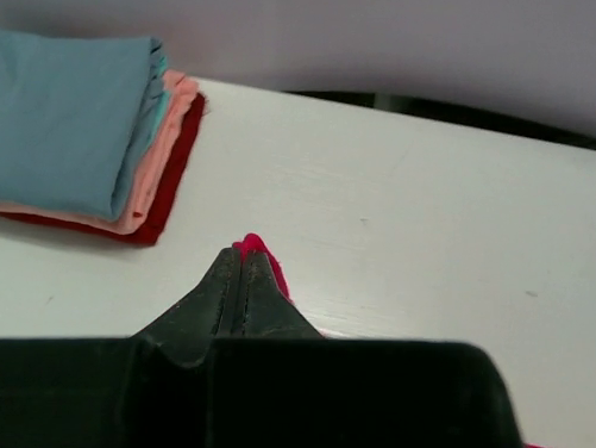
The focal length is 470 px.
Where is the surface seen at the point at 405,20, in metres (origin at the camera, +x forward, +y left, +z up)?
(0.544, -0.124, 0.236)

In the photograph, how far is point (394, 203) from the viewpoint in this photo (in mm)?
592

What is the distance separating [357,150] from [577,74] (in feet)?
0.887

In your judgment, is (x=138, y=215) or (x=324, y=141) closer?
(x=138, y=215)

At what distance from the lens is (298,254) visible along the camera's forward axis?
1.828ft

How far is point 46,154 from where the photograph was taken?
457 millimetres

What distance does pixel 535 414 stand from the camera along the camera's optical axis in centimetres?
50.9

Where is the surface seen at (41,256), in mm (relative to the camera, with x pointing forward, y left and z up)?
(532, 305, -39)

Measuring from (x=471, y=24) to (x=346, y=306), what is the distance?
0.348 meters

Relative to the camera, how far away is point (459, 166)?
620 millimetres

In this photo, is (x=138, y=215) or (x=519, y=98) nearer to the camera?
(x=138, y=215)

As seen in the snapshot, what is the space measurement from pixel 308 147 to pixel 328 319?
8.90 inches

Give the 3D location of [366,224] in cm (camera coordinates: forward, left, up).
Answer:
(57.8, -8.3, 0.0)

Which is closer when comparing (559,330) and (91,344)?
(91,344)

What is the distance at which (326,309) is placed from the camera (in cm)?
53.4

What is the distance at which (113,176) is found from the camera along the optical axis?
0.452 meters

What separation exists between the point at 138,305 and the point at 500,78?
20.51 inches

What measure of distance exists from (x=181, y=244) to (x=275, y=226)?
0.377 feet

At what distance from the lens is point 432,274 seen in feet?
1.835

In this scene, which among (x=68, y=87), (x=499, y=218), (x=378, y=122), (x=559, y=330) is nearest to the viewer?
(x=68, y=87)

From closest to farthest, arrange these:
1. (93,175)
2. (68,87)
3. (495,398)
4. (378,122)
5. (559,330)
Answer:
(495,398) < (93,175) < (68,87) < (559,330) < (378,122)

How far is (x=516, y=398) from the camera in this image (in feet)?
1.683

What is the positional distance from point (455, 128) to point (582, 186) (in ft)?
0.571
